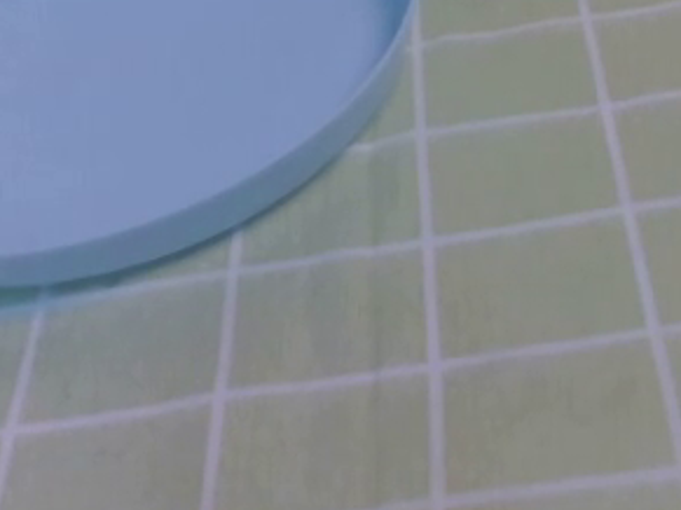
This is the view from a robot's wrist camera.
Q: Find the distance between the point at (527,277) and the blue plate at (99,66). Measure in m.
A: 0.15 m
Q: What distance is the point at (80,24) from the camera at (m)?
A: 0.42 m
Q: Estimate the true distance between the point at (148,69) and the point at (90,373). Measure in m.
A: 0.11 m
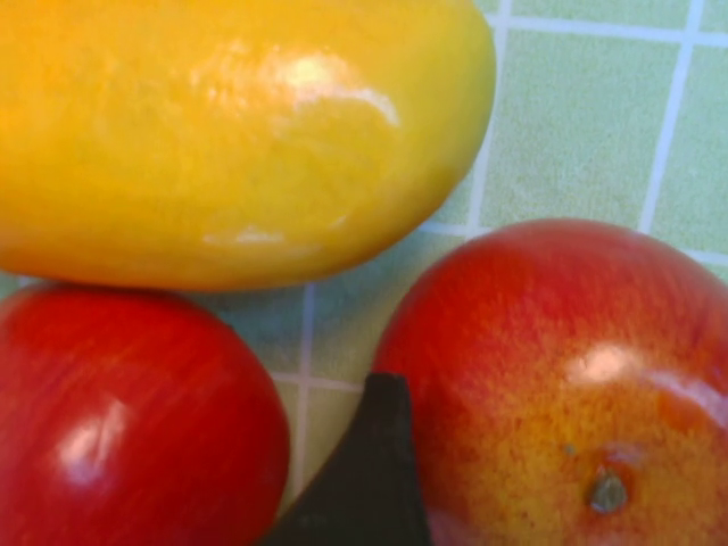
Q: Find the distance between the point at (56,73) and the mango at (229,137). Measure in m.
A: 0.03 m
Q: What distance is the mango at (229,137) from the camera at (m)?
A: 0.11 m
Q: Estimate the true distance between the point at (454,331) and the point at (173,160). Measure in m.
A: 0.06 m
